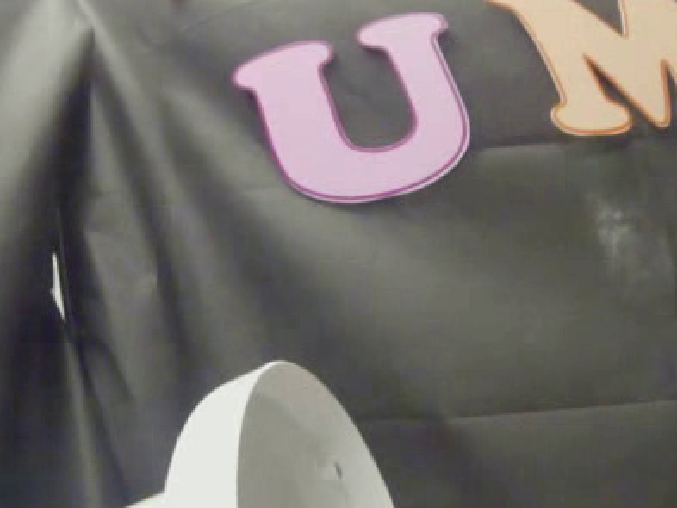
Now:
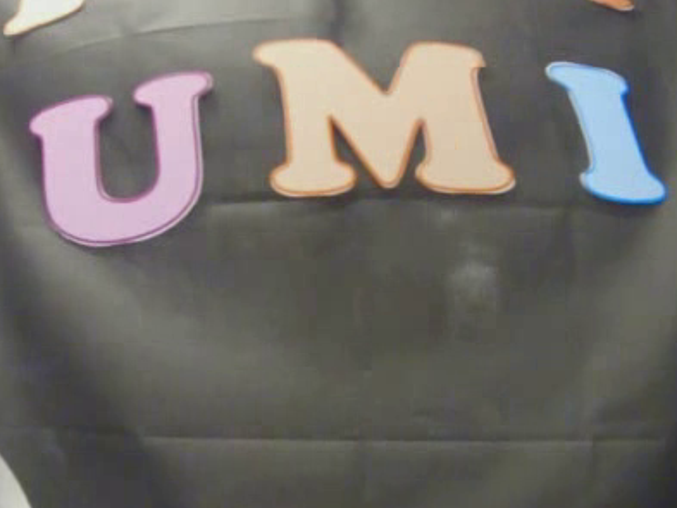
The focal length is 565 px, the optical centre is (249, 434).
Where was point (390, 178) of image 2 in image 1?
[660, 117]
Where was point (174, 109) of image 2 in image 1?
[413, 50]
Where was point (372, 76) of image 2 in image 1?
[602, 18]
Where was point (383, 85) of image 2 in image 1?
[615, 26]
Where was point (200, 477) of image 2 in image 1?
[531, 459]
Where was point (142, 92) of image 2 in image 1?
[366, 34]
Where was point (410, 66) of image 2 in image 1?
[628, 9]
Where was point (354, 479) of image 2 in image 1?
out of view
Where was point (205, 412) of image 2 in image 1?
[531, 381]
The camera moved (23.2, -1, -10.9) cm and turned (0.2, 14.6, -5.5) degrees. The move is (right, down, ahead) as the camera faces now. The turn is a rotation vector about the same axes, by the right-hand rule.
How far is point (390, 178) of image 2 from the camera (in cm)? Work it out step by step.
In image 1: (660, 117)
Lens distortion: too large to triangulate
Depth ≈ 68.9 cm
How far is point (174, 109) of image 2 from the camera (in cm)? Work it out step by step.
In image 1: (413, 50)
Lens distortion: too large to triangulate
Depth ≈ 73.3 cm
